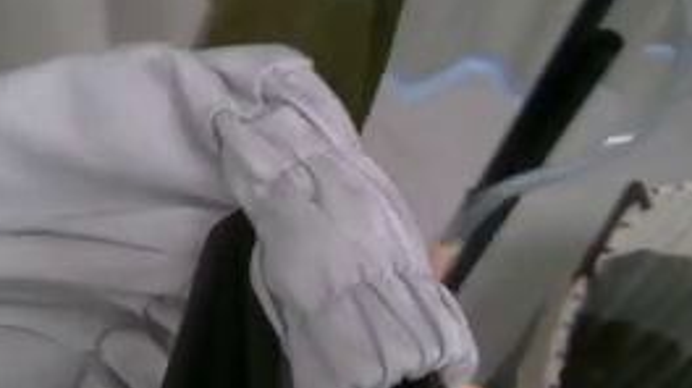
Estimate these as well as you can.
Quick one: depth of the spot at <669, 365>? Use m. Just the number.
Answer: 1.32
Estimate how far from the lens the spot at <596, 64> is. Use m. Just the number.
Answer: 0.72
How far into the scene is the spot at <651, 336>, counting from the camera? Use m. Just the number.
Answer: 1.31
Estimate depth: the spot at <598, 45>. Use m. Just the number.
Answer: 0.71
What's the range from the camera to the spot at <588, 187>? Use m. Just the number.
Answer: 1.66
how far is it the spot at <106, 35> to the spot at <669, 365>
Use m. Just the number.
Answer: 1.00
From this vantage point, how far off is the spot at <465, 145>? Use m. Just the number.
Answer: 1.66
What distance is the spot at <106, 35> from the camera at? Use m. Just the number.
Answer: 1.37
